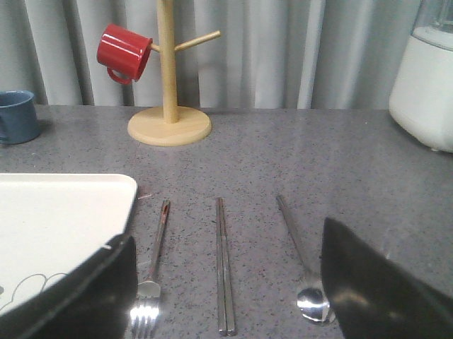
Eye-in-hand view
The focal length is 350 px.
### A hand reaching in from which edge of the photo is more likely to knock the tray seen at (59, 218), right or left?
left

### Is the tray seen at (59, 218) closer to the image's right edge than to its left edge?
no

